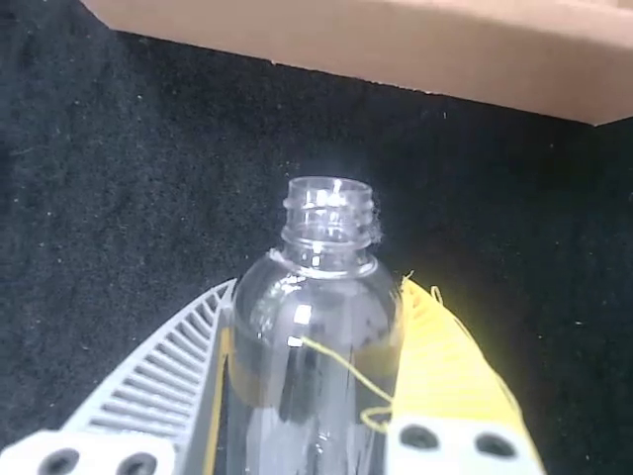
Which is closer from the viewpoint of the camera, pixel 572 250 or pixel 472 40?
pixel 472 40

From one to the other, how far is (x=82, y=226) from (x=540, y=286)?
0.520 ft

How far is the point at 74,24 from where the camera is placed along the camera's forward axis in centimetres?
15.8

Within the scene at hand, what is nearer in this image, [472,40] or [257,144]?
[472,40]

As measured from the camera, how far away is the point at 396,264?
15.3 centimetres

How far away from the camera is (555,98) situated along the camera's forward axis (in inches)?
5.43

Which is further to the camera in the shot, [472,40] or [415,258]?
[415,258]

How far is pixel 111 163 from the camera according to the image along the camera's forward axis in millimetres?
156

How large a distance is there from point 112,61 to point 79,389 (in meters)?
0.114

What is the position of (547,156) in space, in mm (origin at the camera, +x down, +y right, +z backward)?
(-29, 80, -155)

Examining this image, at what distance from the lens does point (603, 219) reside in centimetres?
15.4

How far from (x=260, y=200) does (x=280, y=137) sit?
23 mm

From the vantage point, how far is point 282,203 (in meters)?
0.155

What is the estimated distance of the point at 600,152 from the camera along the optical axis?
6.10 inches

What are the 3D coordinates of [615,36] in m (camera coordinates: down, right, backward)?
(-0.043, 0.063, -0.094)

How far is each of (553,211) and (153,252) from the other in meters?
0.138

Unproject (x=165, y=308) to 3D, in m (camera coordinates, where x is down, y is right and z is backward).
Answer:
(0.024, -0.052, -0.153)

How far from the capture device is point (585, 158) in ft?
0.508

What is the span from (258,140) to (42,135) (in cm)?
7.6

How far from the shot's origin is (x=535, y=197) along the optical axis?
0.507ft

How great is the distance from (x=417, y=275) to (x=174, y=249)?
84 millimetres
